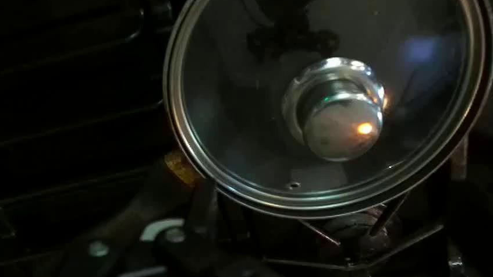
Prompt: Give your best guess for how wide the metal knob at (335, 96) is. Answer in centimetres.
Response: Around 5.8 cm, I'd say.

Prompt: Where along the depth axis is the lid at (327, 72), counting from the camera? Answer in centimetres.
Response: The lid at (327, 72) sits about 24.2 cm away.

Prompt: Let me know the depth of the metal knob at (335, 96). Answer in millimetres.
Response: It's 228 mm away.

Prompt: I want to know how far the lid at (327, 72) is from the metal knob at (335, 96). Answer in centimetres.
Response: Just about 2.0 cm.

